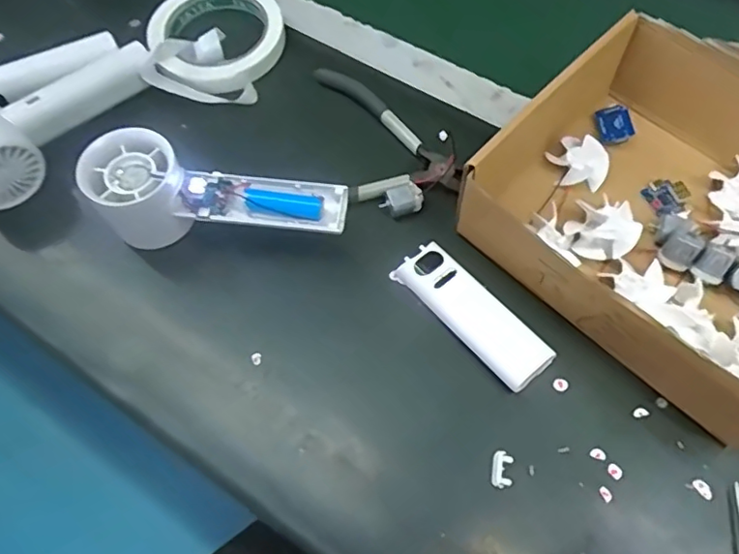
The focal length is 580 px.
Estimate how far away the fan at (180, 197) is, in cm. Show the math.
Endpoints: (79, 157), (342, 232)
True size ≈ 17.2 cm
Apparent size = √((342 - 79)² + (232 - 157)²) = 273 px
Depth = focal length × true size / apparent size = 580 × 17.2 / 273 = 36.5 cm
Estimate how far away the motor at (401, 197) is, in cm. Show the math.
Endpoints: (379, 207), (422, 192)
True size ≈ 3.1 cm
Apparent size = √((422 - 379)² + (207 - 192)²) = 46 px
Depth = focal length × true size / apparent size = 580 × 3.1 / 46 = 39.1 cm
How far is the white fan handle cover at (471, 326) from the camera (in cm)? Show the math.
Endpoints: (409, 256), (537, 375)
True size ≈ 10.7 cm
Apparent size = √((537 - 409)² + (375 - 256)²) = 175 px
Depth = focal length × true size / apparent size = 580 × 10.7 / 175 = 35.5 cm
